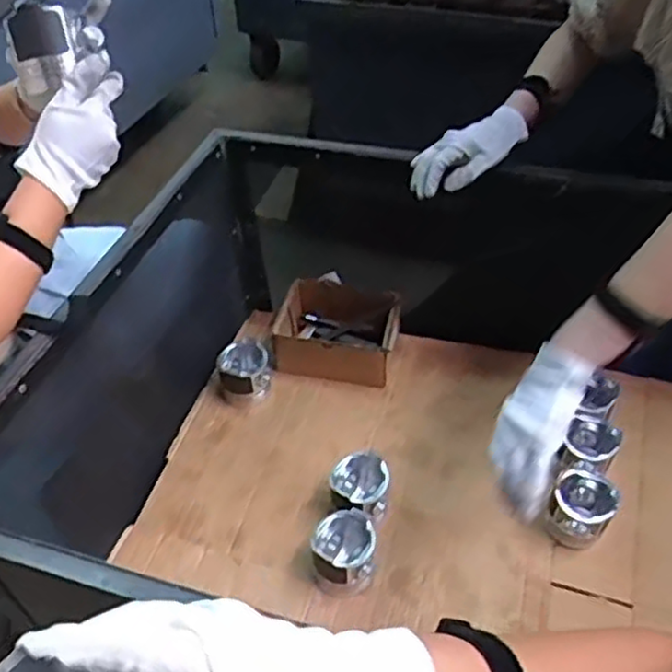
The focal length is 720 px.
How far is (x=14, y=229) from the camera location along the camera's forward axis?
2.255ft

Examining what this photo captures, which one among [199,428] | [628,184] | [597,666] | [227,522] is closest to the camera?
[597,666]

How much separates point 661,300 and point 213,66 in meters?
1.87

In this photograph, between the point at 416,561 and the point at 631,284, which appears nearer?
the point at 631,284

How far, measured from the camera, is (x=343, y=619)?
91.5cm

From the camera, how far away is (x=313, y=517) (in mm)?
1019

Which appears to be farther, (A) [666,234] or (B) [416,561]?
(B) [416,561]

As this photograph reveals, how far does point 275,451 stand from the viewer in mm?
1080

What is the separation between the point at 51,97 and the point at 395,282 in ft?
3.29

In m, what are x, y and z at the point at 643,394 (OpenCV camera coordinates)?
(0.462, 0.088, 1.074)

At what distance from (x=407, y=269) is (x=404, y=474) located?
0.63 m

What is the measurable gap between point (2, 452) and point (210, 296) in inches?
15.55

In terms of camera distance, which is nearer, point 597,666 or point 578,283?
point 597,666

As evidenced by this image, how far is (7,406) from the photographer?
2.547 ft

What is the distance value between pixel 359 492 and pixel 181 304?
405mm

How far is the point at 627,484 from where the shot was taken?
99.4 cm

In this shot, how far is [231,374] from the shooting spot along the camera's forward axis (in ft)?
3.73

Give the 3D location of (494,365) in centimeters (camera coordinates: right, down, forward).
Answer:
(25.9, 4.9, 116.7)

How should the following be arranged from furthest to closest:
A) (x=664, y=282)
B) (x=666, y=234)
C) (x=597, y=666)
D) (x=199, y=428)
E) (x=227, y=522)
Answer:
(x=199, y=428) → (x=227, y=522) → (x=664, y=282) → (x=666, y=234) → (x=597, y=666)

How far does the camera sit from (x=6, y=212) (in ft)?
2.28

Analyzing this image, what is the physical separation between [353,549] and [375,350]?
318 mm

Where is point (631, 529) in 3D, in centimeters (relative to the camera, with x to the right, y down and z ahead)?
(40.1, 26.3, 97.1)

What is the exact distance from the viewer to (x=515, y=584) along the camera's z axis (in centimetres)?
90.8
